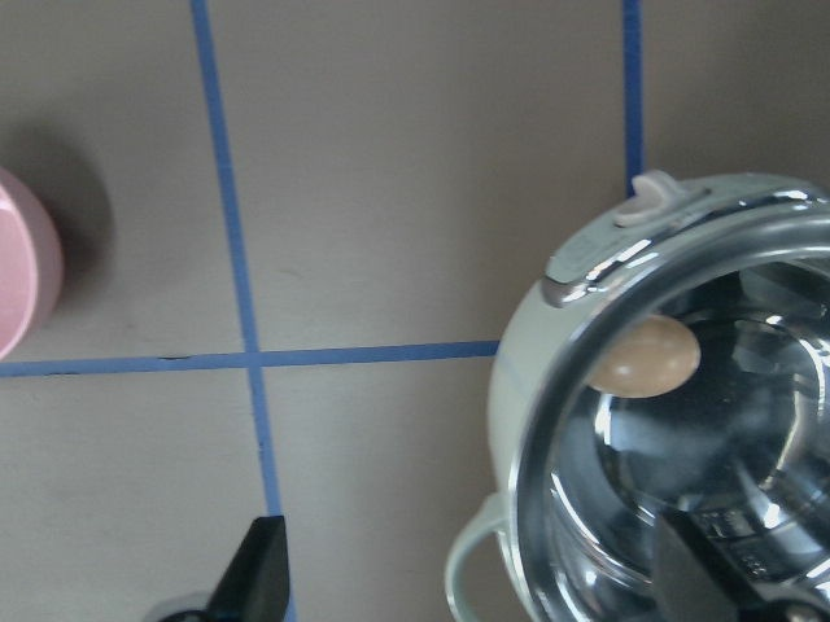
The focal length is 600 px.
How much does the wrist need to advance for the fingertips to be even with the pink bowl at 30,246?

17.5 centimeters

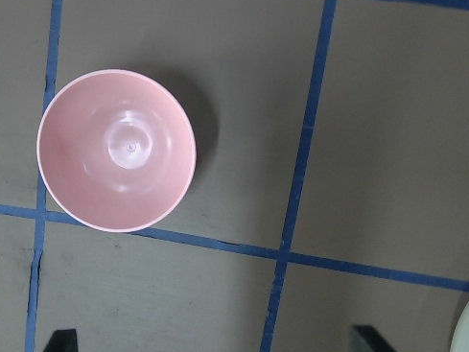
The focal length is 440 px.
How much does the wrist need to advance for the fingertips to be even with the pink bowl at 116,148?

26.3 centimeters

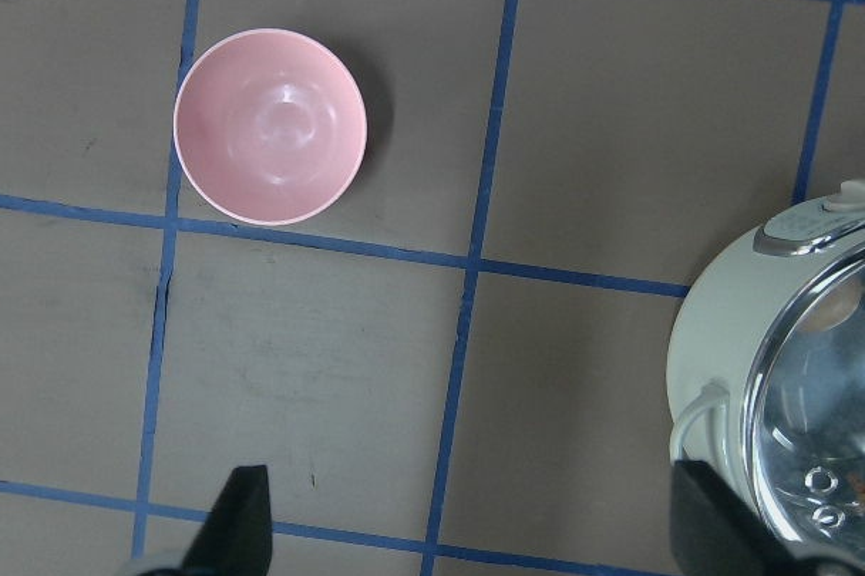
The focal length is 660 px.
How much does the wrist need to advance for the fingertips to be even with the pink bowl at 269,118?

35.7 centimeters

